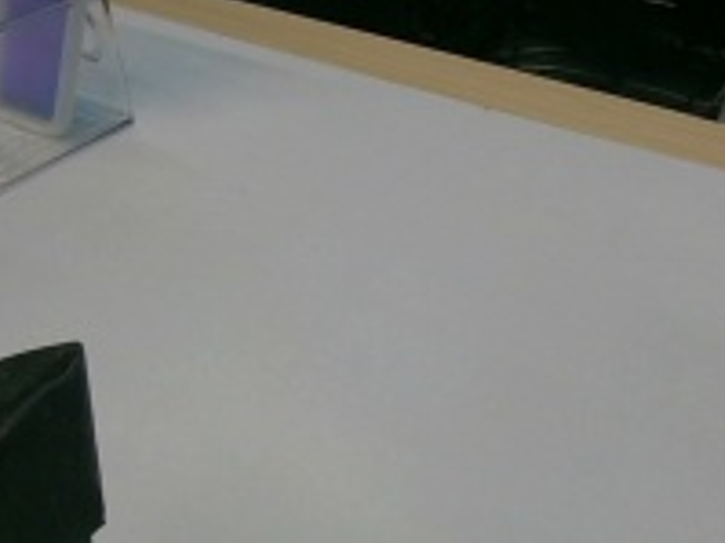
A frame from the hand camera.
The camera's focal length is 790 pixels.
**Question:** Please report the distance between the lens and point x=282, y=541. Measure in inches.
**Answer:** 9.1 inches.

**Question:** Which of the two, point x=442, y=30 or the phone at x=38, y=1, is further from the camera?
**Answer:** Point x=442, y=30.

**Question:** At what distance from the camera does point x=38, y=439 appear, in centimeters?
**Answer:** 7.1 centimeters.

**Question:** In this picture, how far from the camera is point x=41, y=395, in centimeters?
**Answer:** 7.2 centimeters.

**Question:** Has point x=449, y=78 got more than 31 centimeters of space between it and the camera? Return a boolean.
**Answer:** True

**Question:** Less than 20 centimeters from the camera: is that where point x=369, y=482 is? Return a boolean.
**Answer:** False

